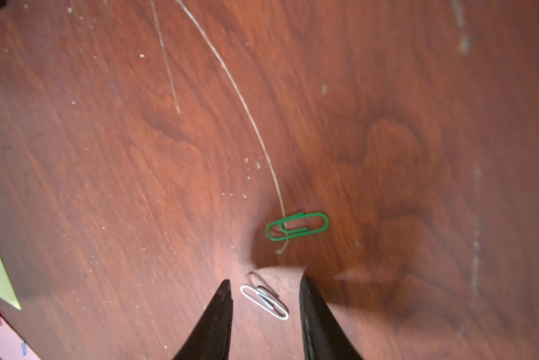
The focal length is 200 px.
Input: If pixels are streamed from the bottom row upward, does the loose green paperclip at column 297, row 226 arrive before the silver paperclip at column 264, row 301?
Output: no
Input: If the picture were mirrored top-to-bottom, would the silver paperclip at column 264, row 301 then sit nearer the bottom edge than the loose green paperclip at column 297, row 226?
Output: no
